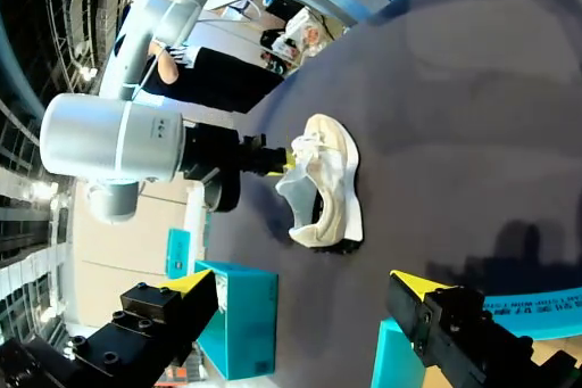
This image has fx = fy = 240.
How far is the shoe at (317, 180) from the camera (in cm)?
43.5
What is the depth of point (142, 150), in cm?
22.1
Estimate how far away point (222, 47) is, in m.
2.466
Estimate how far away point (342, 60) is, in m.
0.561
